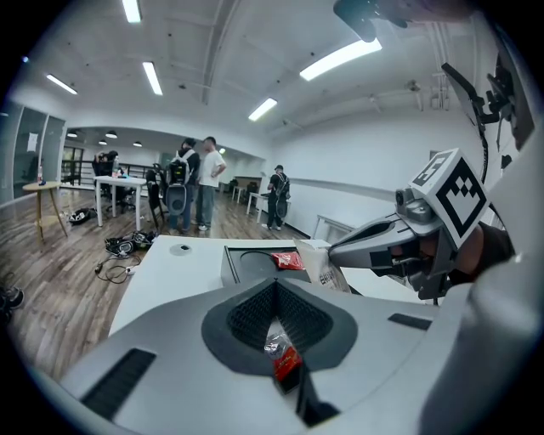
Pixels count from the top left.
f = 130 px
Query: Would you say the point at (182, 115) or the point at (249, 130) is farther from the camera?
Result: The point at (249, 130)
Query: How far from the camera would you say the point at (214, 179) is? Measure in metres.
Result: 2.15 m
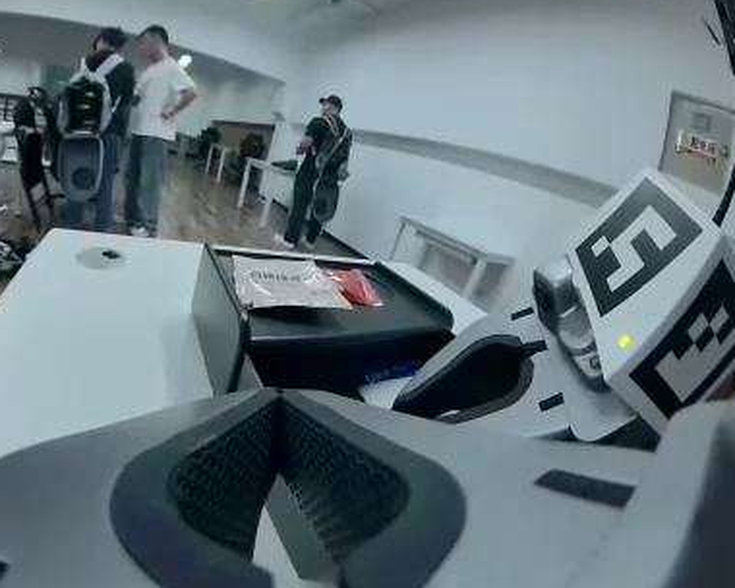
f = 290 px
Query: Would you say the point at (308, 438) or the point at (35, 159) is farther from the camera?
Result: The point at (35, 159)
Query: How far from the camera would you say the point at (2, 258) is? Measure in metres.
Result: 0.74 m
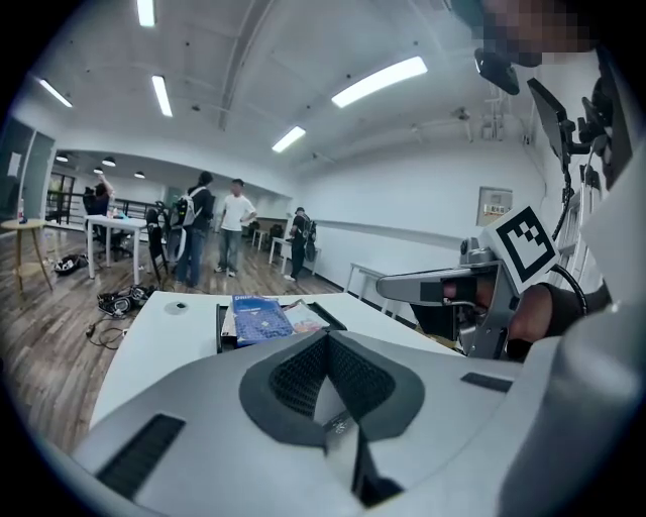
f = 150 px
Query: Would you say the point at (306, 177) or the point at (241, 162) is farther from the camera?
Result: The point at (306, 177)
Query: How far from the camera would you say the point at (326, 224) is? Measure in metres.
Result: 3.66 m
